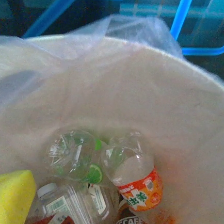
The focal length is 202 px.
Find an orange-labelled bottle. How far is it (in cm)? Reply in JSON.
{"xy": [140, 187], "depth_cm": 23.0}
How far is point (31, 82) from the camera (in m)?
0.168
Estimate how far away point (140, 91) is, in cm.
19.5
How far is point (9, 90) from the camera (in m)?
0.163
